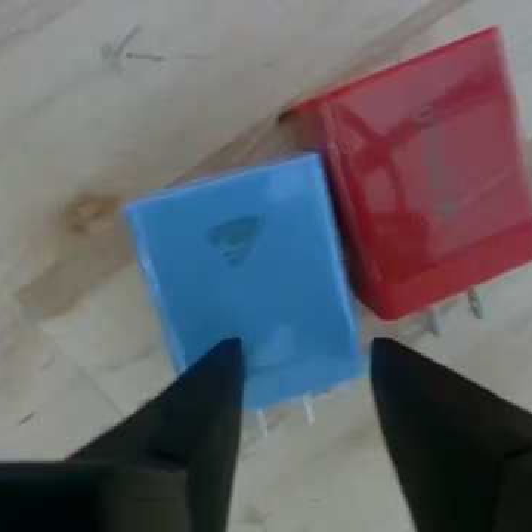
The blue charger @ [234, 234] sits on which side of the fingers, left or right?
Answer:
left
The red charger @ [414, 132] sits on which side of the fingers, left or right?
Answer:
right
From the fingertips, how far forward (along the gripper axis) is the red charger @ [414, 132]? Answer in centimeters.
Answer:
1.3
